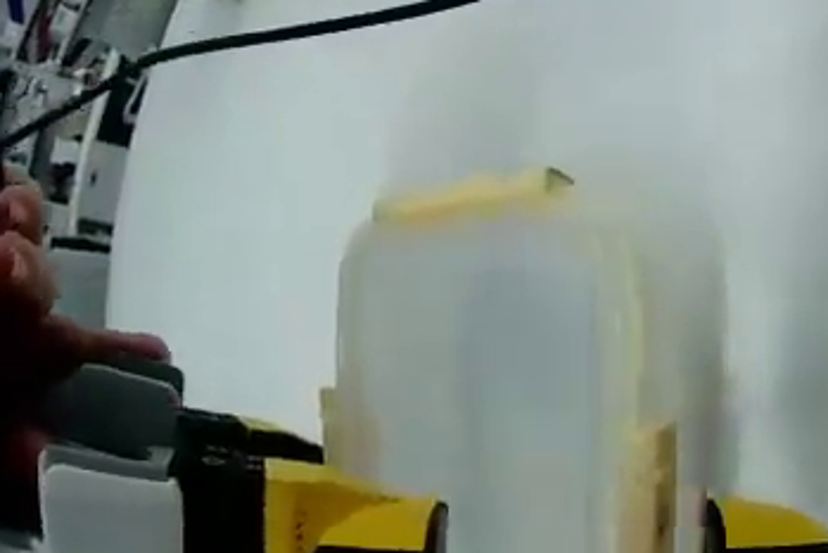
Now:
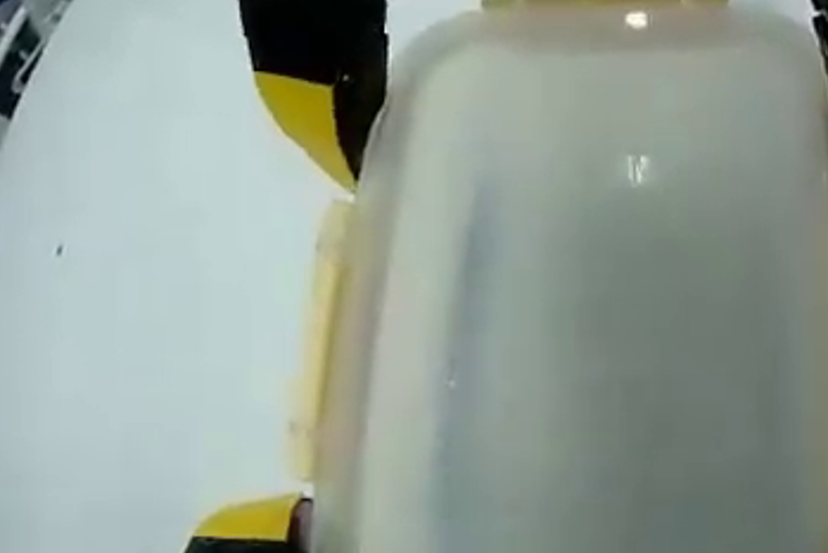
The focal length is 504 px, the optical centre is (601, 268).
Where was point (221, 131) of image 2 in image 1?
[278, 290]
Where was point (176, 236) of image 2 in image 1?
[265, 373]
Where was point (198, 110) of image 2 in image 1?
[259, 257]
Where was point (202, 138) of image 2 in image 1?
[267, 290]
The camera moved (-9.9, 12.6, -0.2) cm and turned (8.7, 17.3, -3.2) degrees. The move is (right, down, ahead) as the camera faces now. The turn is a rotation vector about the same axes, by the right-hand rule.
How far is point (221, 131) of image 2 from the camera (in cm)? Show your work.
Match in image 1: (278, 290)
Lens distortion: too large to triangulate
Depth ≈ 23.4 cm
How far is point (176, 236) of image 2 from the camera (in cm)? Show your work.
Match in image 1: (265, 373)
Lens distortion: too large to triangulate
Depth ≈ 22.1 cm
